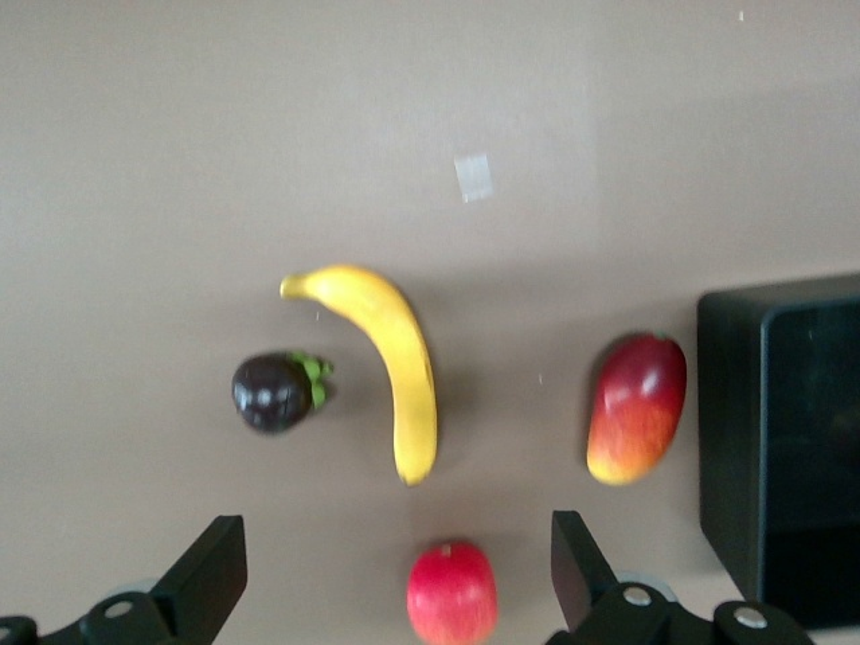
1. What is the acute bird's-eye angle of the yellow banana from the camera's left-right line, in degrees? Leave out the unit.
58
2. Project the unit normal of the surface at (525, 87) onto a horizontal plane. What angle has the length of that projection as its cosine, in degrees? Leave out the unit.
90
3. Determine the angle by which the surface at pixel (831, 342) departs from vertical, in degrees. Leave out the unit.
89
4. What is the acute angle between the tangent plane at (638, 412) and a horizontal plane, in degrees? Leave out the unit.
18
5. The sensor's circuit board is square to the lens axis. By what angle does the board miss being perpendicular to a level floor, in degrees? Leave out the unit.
78
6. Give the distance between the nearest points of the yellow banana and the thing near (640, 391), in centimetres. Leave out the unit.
11.7
